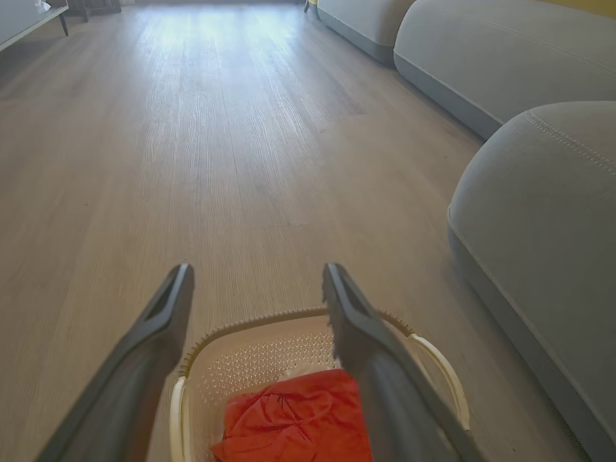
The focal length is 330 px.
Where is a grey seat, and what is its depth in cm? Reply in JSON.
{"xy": [575, 222], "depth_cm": 39.7}
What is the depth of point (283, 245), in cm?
72.6
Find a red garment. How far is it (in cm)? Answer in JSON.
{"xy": [295, 442], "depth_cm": 40.8}
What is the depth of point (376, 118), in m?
1.198
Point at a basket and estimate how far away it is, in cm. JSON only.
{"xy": [244, 356], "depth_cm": 44.7}
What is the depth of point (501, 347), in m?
0.568
